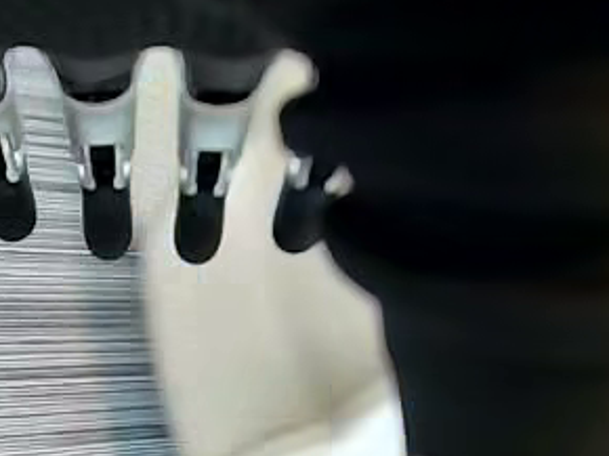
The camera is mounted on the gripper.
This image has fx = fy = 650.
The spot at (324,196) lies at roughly 0.14 meters from the camera.
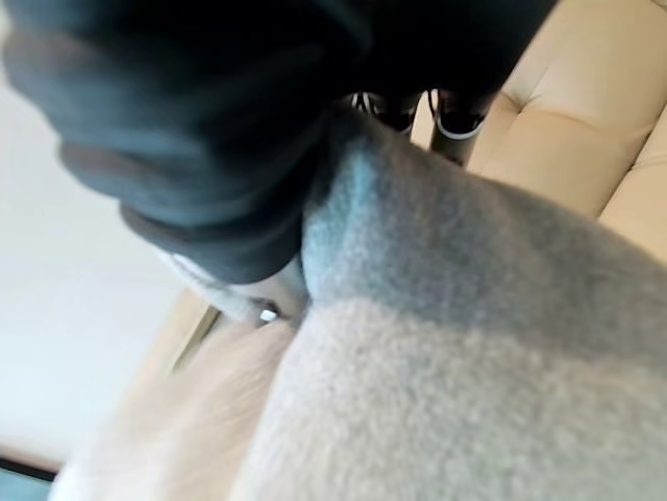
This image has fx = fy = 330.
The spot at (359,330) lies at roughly 0.08 meters from the camera.
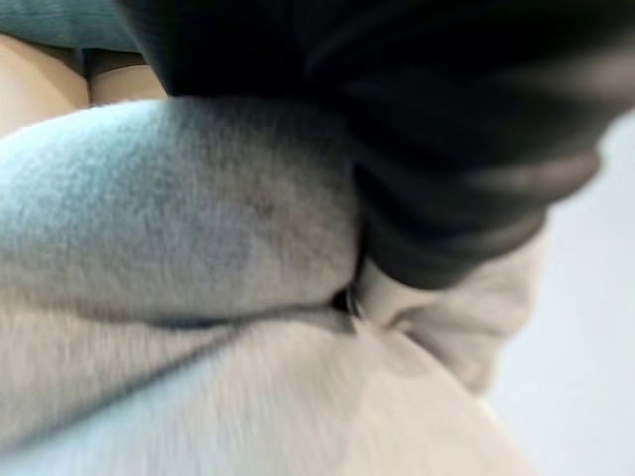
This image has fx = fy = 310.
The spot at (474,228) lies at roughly 0.06 meters from the camera.
